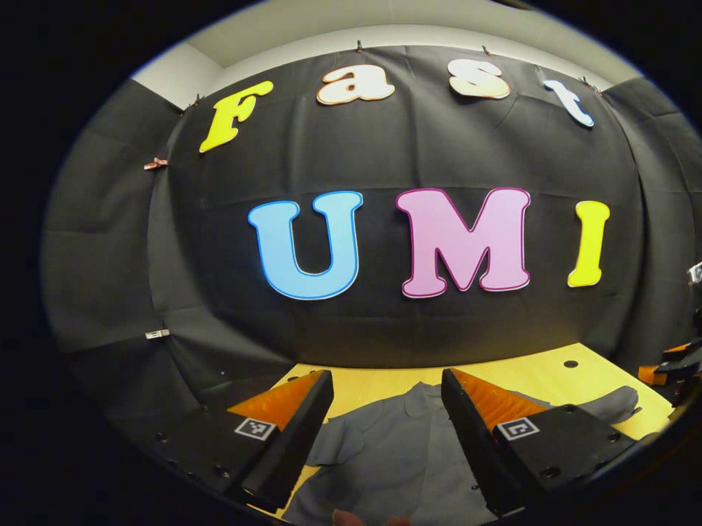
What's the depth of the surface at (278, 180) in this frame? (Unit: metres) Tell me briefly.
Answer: Measured from the camera, the surface at (278, 180) is 0.601m away.
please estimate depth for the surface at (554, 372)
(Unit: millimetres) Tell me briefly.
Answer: The z-distance from the camera to the surface at (554, 372) is 425mm.
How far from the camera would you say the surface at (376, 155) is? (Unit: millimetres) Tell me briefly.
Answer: The surface at (376, 155) is at a depth of 545mm.
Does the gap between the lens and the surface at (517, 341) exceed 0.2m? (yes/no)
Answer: yes
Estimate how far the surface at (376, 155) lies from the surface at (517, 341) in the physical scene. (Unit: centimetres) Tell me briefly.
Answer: The segment joining the surface at (517, 341) and the surface at (376, 155) has a length of 74.6cm.
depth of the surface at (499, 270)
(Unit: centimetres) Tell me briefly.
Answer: The camera sees the surface at (499, 270) at a depth of 52.5cm.
